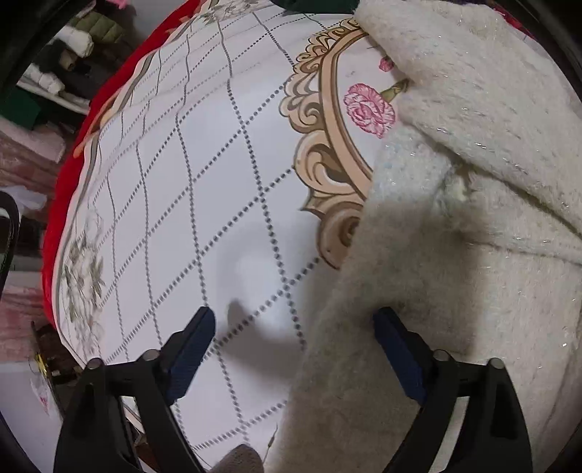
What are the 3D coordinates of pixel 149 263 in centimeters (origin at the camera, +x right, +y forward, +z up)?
(-11.9, 16.4, -1.6)

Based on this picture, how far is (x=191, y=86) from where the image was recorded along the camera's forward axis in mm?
193

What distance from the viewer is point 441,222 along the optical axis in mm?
95

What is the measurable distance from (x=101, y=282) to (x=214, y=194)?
186 mm

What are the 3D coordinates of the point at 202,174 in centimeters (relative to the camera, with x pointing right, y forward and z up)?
(-6.7, 15.8, 5.5)

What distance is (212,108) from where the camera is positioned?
16.8 cm

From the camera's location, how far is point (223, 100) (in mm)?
165

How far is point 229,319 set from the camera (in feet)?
0.430

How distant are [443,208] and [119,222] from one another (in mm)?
276

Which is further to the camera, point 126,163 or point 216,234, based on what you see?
point 126,163

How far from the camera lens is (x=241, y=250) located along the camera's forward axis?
0.444 ft

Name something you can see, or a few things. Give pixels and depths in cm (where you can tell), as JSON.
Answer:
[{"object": "white quilted cover", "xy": [204, 189], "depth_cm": 15.4}, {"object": "large fluffy white sweater", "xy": [473, 226]}]

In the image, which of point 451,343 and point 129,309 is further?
point 129,309

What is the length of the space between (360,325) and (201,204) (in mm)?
132

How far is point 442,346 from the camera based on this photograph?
8.2 cm

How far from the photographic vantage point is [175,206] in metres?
0.162

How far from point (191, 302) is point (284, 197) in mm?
97
